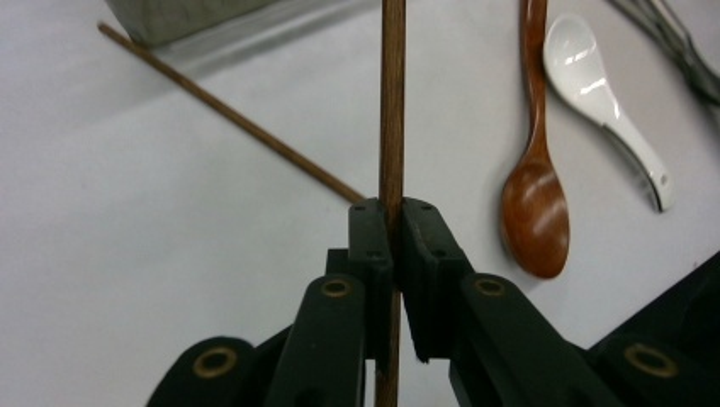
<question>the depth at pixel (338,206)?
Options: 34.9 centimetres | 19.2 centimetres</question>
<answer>19.2 centimetres</answer>
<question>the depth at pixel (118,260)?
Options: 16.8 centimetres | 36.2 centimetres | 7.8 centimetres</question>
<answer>16.8 centimetres</answer>
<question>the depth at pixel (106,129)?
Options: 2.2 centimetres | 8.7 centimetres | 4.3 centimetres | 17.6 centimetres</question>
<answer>17.6 centimetres</answer>
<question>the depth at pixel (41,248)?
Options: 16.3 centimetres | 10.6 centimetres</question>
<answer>16.3 centimetres</answer>
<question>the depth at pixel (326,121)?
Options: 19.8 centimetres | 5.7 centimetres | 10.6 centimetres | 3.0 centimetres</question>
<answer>19.8 centimetres</answer>
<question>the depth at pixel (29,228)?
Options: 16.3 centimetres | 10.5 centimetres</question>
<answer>16.3 centimetres</answer>
